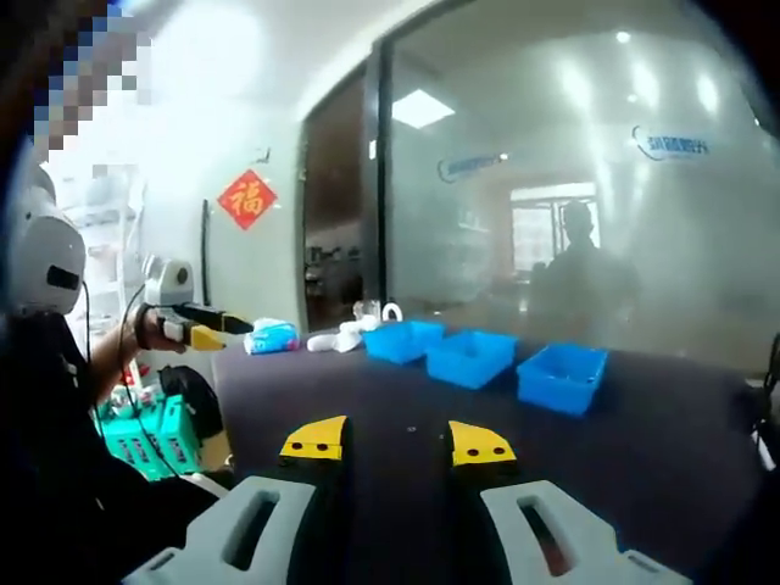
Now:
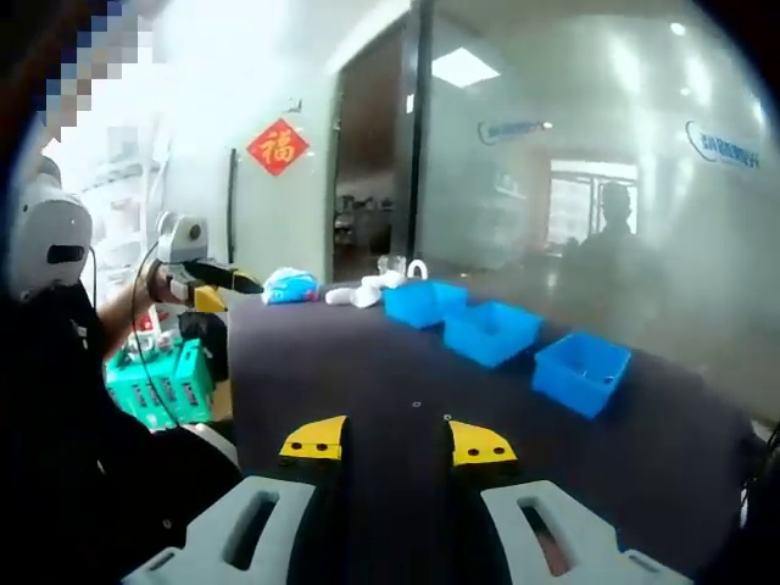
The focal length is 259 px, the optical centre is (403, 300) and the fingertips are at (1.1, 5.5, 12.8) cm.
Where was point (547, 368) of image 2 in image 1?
[530, 378]
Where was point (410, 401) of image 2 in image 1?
[404, 427]
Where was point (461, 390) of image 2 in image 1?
[450, 411]
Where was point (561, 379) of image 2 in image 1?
[545, 386]
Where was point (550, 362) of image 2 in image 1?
[532, 372]
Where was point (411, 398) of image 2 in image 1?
[404, 424]
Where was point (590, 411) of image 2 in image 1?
[577, 409]
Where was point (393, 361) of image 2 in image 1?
[381, 394]
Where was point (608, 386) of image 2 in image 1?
[591, 385]
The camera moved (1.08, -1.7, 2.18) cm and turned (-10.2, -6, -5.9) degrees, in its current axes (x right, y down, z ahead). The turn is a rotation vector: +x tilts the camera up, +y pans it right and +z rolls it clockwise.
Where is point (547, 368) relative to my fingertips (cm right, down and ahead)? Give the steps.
In image 1: (530, 378)
Lens distortion: too large to triangulate
Estimated depth ~ 29.7 cm
Right of the camera ~ 19.1 cm
Down from the camera ~ 9.0 cm
Offset = (right, down, depth) - fingertips = (19.1, 9.0, 29.7) - (1.1, 5.5, 12.8) = (18.0, 3.5, 16.9) cm
Would the fingertips close on that exact spot? no
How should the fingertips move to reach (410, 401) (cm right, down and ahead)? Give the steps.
In image 1: (404, 427)
Lens distortion: too large to triangulate
Estimated depth ~ 29.3 cm
Right of the camera ~ 0.8 cm
Down from the camera ~ 12.0 cm
Offset = (right, down, depth) - fingertips = (0.8, 12.0, 29.3) - (1.1, 5.5, 12.8) = (-0.3, 6.5, 16.5) cm
Would the fingertips close on that exact spot? no
